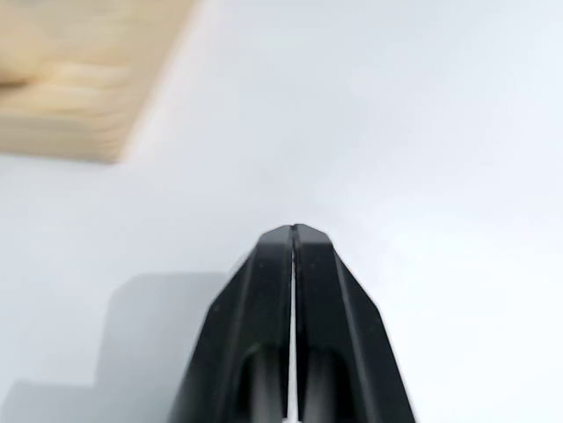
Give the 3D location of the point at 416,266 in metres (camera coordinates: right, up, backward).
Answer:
(0.057, -0.018, -0.116)

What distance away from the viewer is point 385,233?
120 mm

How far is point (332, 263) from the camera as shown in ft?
0.233

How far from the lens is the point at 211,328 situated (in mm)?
62

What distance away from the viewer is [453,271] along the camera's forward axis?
116mm

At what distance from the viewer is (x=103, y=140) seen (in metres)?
0.130

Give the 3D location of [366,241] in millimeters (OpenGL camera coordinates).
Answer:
(36, -7, -120)

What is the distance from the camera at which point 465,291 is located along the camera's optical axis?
0.113 meters

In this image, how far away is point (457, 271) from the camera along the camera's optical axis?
116 millimetres

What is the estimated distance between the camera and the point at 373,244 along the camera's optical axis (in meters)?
0.119

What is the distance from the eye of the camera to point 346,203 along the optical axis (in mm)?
126

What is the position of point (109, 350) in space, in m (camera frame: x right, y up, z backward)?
(-0.067, -0.048, -0.102)
